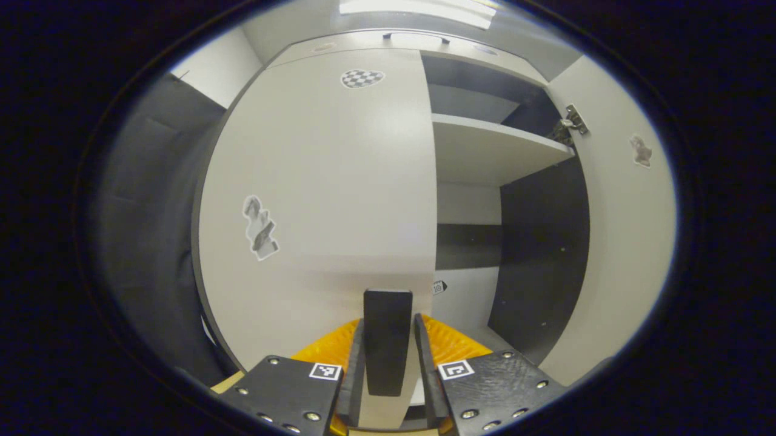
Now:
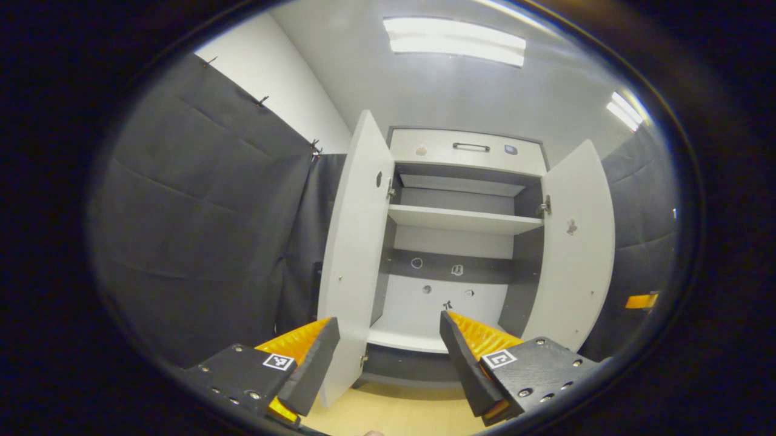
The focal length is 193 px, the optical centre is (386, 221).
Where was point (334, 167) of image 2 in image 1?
hidden
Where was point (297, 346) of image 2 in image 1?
on the gripper
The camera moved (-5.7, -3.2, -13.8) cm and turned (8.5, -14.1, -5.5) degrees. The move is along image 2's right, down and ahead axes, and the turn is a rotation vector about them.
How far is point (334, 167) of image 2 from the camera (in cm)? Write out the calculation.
Same point in image 1: hidden, so can't triangulate
Depth by eye ≈ 50.9 cm
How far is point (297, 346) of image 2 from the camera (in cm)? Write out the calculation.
Same point in image 1: it moves with the camera, so can't triangulate
Depth by eye ≈ 8.1 cm
